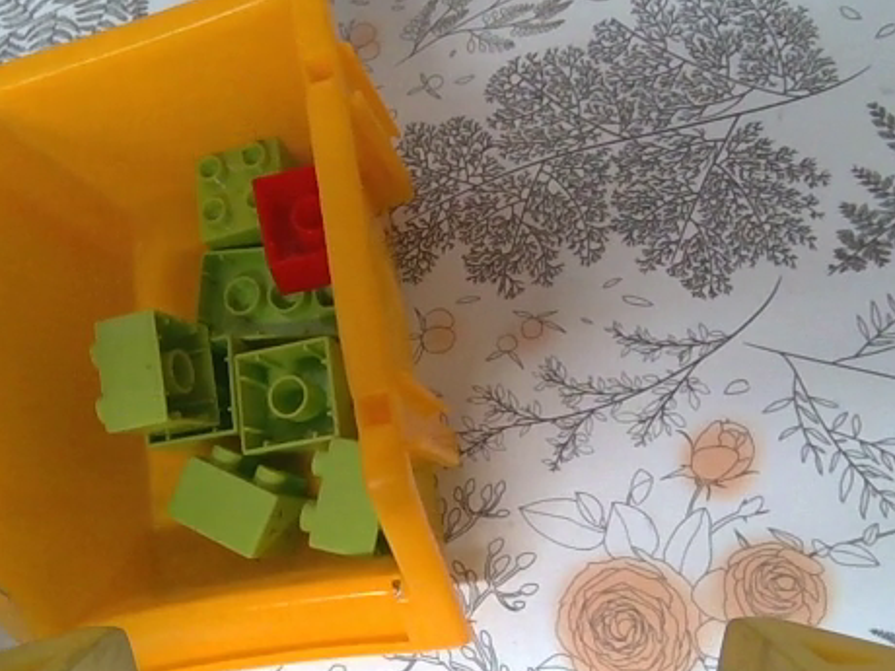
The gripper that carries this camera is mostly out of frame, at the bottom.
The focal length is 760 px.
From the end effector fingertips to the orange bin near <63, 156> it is 21.5 centimetres.
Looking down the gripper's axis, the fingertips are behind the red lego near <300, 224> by 15.5 centimetres.
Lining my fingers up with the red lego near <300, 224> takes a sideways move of 3.5 centimetres to the left.
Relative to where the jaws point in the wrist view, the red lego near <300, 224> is 1.5 centimetres up.
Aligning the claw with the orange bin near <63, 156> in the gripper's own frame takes 11.4 centimetres to the left and 3.1 centimetres up.
